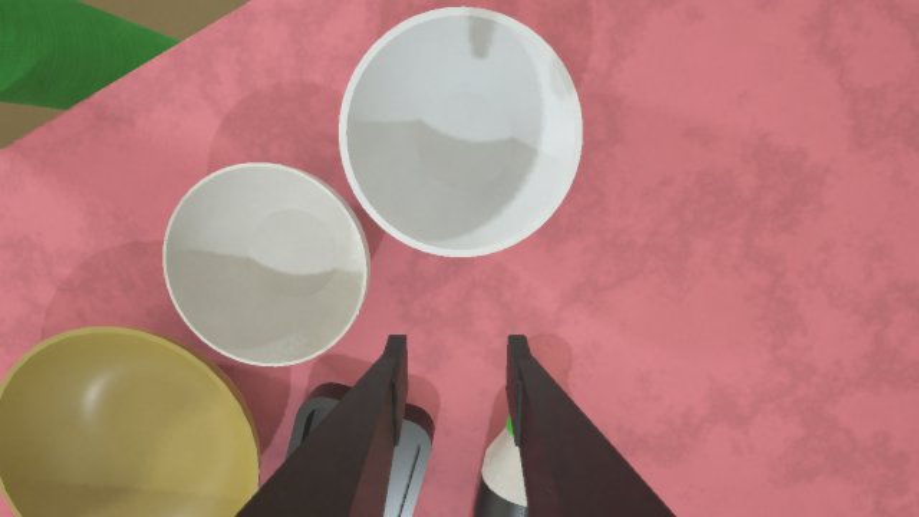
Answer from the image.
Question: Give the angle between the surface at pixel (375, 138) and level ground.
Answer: ~62°.

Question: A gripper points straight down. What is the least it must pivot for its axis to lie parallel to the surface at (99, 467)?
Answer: ~59°.

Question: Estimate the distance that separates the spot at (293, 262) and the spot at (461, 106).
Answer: ~12.4 cm.

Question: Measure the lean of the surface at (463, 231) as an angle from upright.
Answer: ~23°.

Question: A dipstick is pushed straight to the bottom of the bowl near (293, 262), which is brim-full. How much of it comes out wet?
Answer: ~3.9 cm.

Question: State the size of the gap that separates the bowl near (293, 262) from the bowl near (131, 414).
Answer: ~1.1 cm.

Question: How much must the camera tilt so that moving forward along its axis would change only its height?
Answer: ~11°.

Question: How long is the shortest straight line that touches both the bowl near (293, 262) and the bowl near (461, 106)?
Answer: ~1.1 cm.

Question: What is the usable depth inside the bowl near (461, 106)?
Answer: ~5.0 cm.

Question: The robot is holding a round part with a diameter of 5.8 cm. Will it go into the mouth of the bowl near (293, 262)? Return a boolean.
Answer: True

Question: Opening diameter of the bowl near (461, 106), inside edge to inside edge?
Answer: ~9.9 cm.

